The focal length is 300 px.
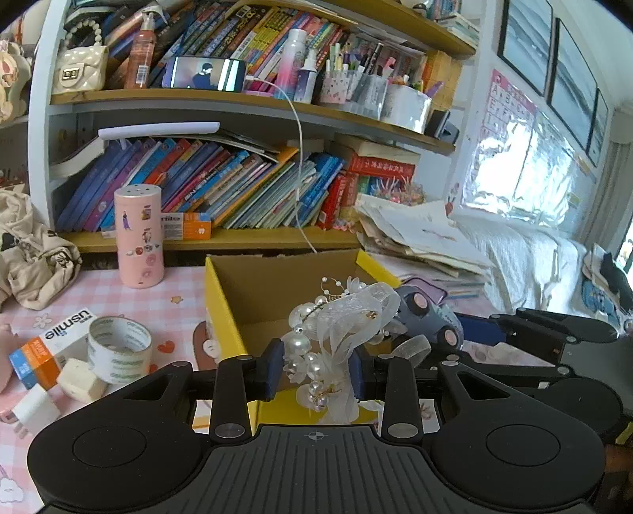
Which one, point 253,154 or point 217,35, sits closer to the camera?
point 217,35

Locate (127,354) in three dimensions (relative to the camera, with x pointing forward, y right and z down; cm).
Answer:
(25.6, -20.0, 8.5)

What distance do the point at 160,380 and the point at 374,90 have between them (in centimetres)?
61.4

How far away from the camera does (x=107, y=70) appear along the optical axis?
1.112 ft

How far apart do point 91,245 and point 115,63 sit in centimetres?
35.8

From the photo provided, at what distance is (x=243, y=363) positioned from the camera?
0.097m

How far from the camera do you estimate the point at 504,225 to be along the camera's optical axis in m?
1.297

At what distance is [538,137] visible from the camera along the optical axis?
4.025 ft

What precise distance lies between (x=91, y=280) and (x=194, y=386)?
50.3 cm

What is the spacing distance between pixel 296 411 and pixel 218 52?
1.987 ft

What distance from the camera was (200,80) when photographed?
425mm

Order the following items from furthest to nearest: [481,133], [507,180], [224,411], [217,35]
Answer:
[507,180], [481,133], [217,35], [224,411]

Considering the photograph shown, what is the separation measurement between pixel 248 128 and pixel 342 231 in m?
0.349

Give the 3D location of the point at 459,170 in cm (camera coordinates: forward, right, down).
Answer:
(69.6, 38.2, -27.6)

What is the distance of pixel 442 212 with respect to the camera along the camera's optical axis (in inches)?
29.04

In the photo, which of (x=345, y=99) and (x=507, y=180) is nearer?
(x=345, y=99)

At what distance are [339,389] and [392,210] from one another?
639mm

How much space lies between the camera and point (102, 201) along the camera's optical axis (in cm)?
47.6

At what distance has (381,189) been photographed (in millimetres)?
740

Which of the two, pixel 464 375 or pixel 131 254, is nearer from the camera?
pixel 464 375

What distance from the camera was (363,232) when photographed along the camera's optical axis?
2.258ft

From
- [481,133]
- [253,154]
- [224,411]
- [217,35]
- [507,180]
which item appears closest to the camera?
[224,411]

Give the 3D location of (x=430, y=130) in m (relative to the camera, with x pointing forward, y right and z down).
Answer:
(0.629, 0.276, -0.350)
